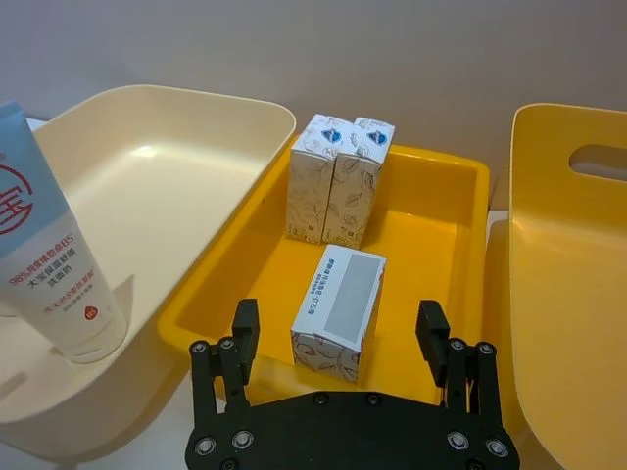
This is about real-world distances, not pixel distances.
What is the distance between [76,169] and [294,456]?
0.430 meters

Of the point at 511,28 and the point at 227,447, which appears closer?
the point at 227,447

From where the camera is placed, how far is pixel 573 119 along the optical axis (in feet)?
1.035

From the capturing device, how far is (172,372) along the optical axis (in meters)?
0.268

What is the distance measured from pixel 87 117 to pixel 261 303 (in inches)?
11.77

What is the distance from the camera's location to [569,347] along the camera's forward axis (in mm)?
294

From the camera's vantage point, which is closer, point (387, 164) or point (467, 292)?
point (467, 292)

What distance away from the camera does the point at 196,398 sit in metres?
0.129

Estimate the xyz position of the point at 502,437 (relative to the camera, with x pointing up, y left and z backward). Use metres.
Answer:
(-0.059, -0.054, -0.111)

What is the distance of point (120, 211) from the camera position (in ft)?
1.326

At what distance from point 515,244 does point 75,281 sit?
14.33 inches

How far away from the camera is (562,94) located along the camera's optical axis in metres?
0.309

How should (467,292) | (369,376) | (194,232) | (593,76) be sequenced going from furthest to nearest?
(194,232) > (593,76) > (369,376) > (467,292)

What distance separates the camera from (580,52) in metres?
0.287

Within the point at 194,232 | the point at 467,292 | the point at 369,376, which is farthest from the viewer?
the point at 194,232

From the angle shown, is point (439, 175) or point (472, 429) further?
point (439, 175)

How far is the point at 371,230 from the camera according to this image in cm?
37.2

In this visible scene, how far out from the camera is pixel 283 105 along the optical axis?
1.335 ft

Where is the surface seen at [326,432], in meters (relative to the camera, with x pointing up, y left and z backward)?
(-0.057, -0.003, -0.111)

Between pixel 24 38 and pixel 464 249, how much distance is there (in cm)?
55.8

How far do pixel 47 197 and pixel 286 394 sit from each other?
0.177 metres

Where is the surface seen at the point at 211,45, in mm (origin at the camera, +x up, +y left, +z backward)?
(193, 106, -389)

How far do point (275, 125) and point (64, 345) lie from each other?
10.90 inches
